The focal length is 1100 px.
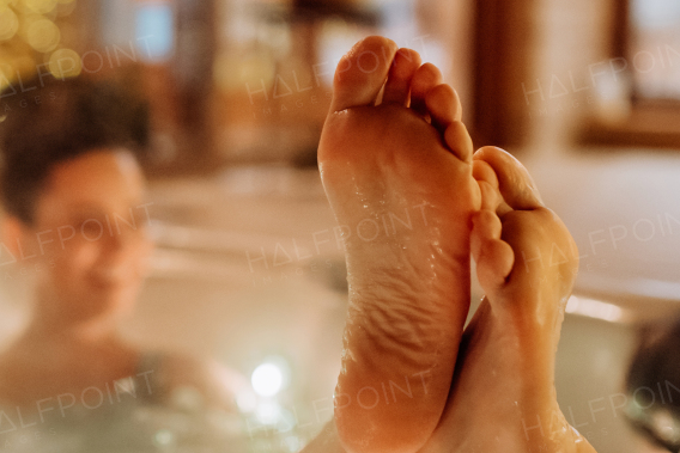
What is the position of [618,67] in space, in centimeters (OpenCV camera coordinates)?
(139, -80, 565)

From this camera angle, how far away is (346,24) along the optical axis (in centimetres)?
501

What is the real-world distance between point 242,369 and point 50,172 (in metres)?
0.43

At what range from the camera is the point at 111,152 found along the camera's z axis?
1.73 m

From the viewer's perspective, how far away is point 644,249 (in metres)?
2.59

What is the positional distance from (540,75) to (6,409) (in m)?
3.86

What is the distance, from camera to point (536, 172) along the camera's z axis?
4346 mm

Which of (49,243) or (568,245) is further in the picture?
(49,243)

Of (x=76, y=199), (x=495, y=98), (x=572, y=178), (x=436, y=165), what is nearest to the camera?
(x=436, y=165)

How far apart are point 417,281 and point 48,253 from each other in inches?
40.3

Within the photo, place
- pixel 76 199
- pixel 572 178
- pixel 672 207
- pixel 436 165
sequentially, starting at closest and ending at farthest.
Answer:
pixel 436 165
pixel 76 199
pixel 672 207
pixel 572 178

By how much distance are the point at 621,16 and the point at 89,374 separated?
4560mm

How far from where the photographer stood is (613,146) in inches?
213

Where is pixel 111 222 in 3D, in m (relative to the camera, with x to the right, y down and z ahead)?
(-0.35, -0.01, 1.68)

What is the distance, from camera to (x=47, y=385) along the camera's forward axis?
65.3 inches

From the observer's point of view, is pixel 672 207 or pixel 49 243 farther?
pixel 672 207

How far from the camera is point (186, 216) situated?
2919 mm

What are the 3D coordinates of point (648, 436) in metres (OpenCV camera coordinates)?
(0.33, 0.23, 1.24)

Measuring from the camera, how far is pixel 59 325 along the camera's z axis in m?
1.68

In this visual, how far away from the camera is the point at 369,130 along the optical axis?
0.79 m

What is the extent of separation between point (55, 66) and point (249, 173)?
2.71ft

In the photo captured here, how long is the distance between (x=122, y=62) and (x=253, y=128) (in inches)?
38.1

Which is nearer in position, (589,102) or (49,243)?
(49,243)
